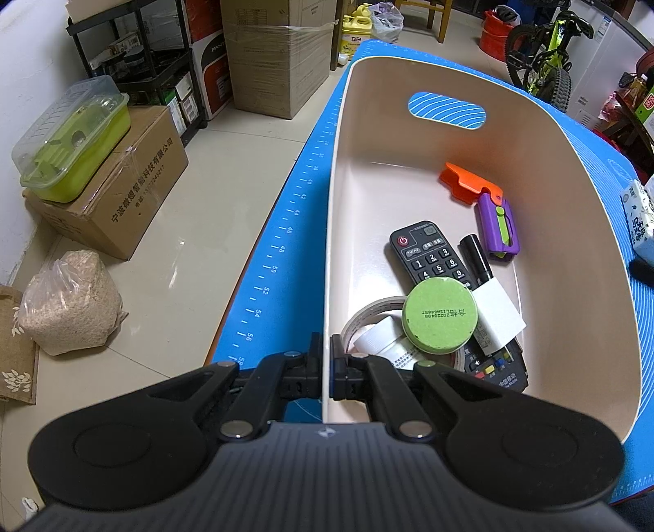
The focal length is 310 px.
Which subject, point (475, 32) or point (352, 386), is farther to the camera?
point (475, 32)

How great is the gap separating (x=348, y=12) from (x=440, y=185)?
1.391m

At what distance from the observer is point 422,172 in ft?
0.993

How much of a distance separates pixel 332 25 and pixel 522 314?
118.3 cm

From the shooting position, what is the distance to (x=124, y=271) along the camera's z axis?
70.9cm

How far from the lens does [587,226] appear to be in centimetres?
17.5

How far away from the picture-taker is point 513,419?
0.055m

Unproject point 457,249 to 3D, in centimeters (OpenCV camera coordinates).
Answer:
(11.9, -1.8, 26.8)

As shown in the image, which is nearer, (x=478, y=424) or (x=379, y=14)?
(x=478, y=424)

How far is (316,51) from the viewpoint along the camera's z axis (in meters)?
0.900

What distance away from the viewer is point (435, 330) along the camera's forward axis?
0.575 feet

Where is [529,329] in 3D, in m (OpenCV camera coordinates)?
(0.180, 0.055, 0.229)

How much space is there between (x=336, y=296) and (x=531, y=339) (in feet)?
0.589

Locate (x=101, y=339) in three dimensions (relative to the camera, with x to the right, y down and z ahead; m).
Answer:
(-0.567, 0.174, 0.583)

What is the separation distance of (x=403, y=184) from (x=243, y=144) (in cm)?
80.6

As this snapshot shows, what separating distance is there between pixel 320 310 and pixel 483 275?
0.146 metres

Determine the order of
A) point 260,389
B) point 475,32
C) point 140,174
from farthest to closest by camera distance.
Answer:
point 475,32 > point 140,174 > point 260,389

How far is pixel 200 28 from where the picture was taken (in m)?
0.659

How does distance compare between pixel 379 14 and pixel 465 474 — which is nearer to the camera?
pixel 465 474

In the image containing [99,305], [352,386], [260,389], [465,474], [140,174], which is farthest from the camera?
[140,174]

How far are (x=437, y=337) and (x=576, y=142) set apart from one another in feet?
1.778

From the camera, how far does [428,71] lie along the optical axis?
21.7 cm

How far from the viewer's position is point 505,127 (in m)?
0.245
